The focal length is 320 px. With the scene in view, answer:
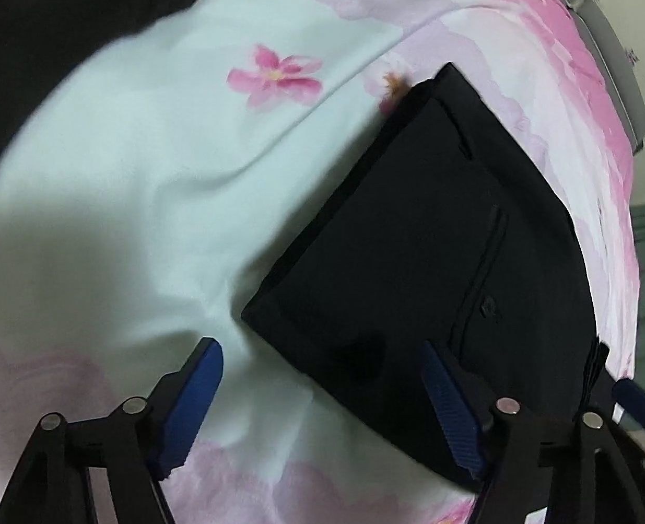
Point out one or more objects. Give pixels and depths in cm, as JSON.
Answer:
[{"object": "black pants", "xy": [429, 259], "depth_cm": 16.5}, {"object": "bed", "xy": [125, 175], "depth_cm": 10.4}]

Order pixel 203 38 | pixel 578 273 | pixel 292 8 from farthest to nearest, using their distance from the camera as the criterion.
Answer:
pixel 578 273 > pixel 292 8 > pixel 203 38

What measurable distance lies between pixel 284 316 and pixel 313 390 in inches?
2.17

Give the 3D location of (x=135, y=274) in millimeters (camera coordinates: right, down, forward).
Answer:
(-73, 5, 110)

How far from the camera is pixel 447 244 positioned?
17.2 cm

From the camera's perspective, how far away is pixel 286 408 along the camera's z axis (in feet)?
0.495

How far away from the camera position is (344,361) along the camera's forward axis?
139 millimetres

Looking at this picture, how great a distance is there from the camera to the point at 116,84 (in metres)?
0.100

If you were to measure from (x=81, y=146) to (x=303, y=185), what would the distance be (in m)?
0.106

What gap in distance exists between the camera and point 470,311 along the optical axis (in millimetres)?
183

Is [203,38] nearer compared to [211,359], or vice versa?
[211,359]

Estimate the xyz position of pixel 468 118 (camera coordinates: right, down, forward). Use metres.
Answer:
(0.100, -0.097, 0.188)

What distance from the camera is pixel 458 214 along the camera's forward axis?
177 millimetres

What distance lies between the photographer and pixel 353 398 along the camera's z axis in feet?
0.466

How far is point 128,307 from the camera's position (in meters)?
0.112

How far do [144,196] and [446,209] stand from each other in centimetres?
15.3

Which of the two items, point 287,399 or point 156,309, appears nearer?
point 156,309

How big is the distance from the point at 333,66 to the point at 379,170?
0.074m
